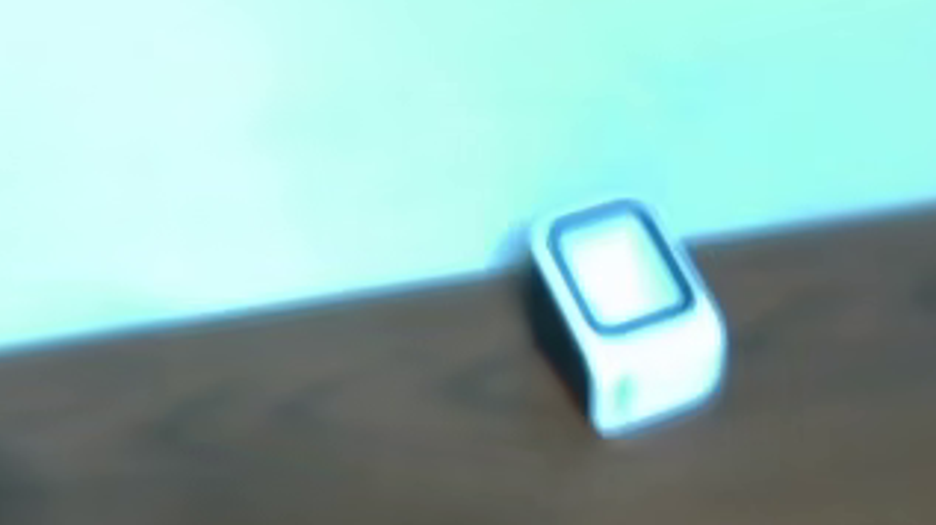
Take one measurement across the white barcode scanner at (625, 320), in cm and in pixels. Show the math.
True span: about 14.0 cm
Opposite edges: (572, 214), (672, 414)
Apparent span = sqrt((672 - 572)^2 + (414 - 214)^2) = 224 px
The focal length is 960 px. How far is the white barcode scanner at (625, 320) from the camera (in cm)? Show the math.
Distance from the camera = focal length * true span / apparent span = 960 * 14.0 / 224 = 60.0 cm
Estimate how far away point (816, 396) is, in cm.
61.1
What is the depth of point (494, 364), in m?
0.646
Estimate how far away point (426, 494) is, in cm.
58.5
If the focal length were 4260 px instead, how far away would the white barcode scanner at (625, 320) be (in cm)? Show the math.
Distance from the camera = focal length * true span / apparent span = 4260 * 14.0 / 224 = 266.2 cm
